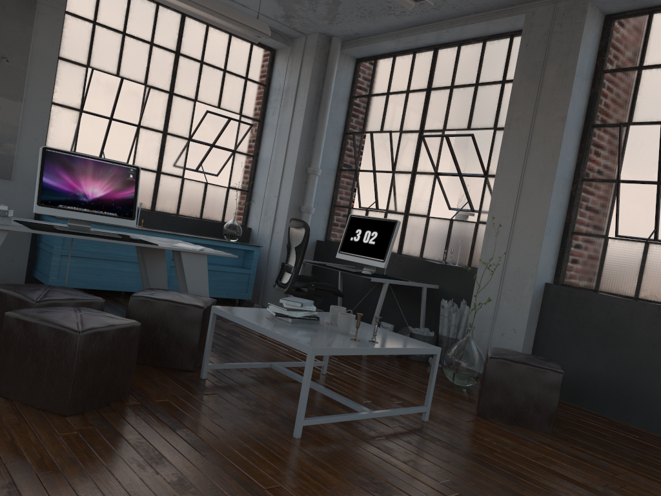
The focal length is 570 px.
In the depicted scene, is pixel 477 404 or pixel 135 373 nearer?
pixel 135 373

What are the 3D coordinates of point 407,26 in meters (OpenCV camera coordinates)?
(0.81, -2.47, 5.97)

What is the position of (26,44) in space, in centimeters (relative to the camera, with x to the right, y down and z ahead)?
(-275, -199, 519)

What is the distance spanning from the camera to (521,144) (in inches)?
192

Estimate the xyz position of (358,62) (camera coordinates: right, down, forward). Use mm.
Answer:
(344, -2469, 7011)

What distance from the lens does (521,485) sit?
2.64m

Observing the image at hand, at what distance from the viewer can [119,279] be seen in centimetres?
565

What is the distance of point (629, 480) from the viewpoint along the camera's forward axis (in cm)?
297

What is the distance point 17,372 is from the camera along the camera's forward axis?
2570 mm

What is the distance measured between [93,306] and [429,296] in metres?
3.35

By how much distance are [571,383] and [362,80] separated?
4.28m

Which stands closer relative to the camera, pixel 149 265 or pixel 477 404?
pixel 477 404

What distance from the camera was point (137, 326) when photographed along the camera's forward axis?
286cm

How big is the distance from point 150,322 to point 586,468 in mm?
2607

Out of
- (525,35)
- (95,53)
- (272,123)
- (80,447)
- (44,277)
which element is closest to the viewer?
(80,447)

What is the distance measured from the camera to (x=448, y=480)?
2547mm

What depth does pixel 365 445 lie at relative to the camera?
2.80 metres

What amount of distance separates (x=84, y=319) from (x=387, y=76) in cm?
499

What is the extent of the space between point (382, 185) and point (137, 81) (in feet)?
9.45

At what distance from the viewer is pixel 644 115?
446cm

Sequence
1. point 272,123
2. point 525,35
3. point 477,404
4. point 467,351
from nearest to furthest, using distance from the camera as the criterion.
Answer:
1. point 477,404
2. point 467,351
3. point 525,35
4. point 272,123

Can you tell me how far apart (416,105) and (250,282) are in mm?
2726

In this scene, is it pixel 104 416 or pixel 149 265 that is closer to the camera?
pixel 104 416
